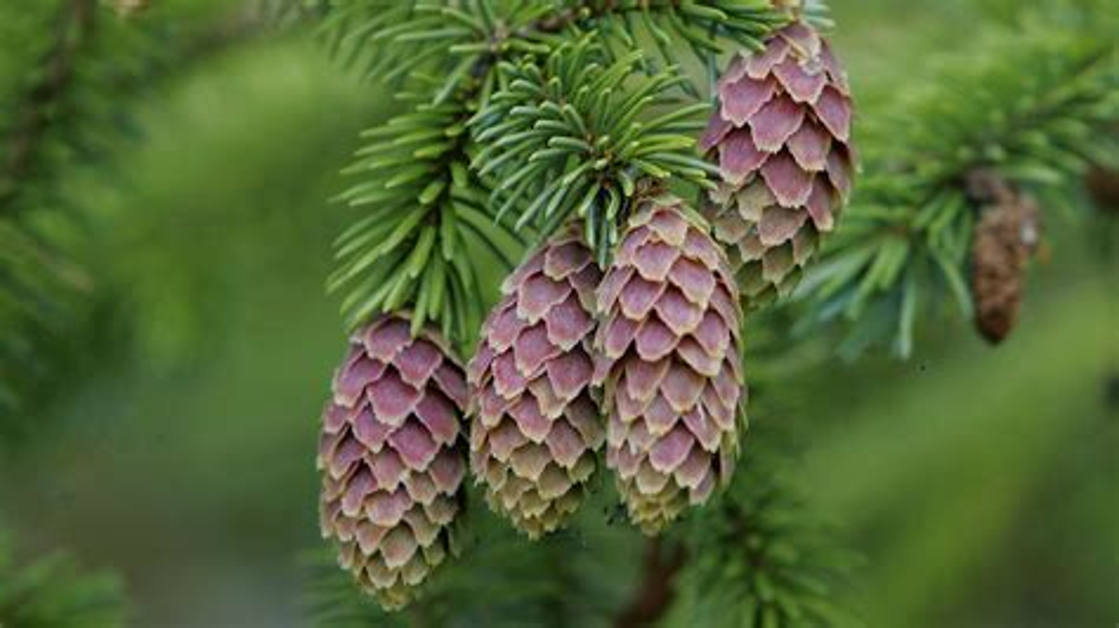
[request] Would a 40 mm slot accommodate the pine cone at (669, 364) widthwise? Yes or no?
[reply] Yes.
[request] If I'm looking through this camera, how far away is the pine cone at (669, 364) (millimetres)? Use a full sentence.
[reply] The pine cone at (669, 364) appears at a camera distance of 334 mm.
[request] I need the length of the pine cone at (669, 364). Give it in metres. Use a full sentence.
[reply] The longest side of the pine cone at (669, 364) is approximately 0.043 m.
